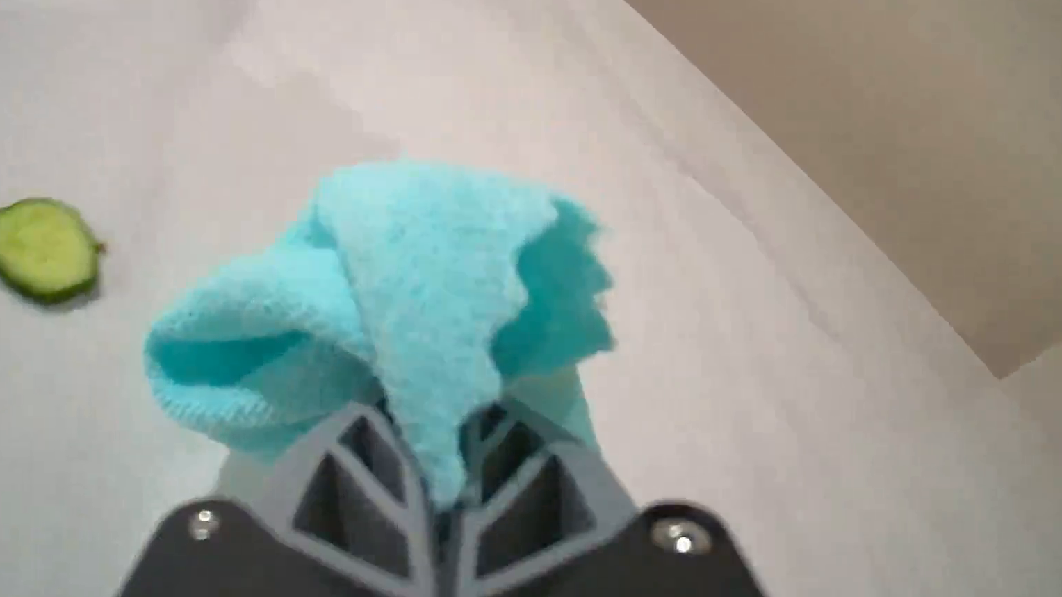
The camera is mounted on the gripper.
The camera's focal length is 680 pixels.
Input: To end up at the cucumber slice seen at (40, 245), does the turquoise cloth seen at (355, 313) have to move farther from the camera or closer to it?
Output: farther
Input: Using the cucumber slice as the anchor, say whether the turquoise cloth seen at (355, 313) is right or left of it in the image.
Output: right
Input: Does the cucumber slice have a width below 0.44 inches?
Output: No.
